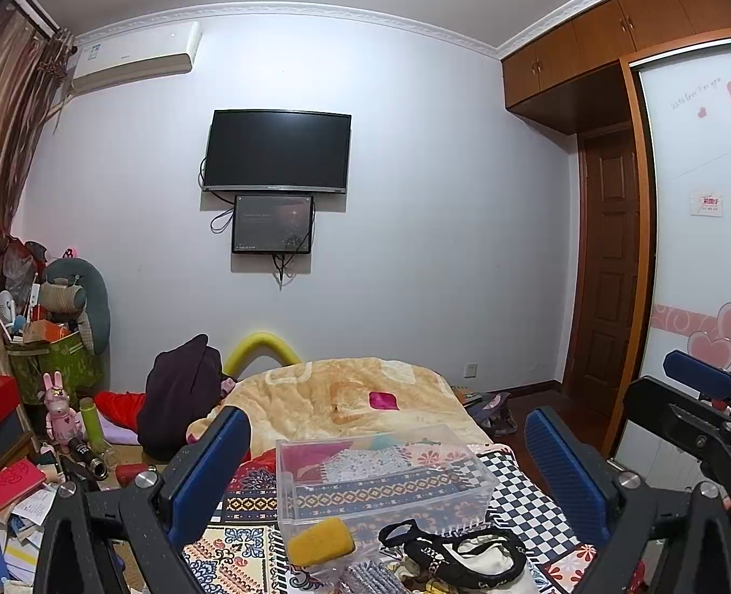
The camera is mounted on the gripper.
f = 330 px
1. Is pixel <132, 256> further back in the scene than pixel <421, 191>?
nope
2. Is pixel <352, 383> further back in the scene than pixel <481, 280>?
nope
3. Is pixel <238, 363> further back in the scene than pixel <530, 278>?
nope
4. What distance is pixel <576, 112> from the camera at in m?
around 1.64 m
